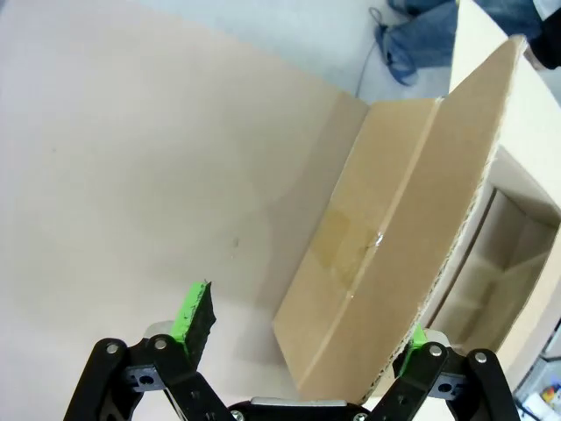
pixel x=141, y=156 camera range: 25.2 centimeters
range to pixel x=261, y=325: 32.4 centimeters
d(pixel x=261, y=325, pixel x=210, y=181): 16.1 centimeters
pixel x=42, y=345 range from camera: 26.3 centimeters
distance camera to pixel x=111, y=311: 27.7 centimeters
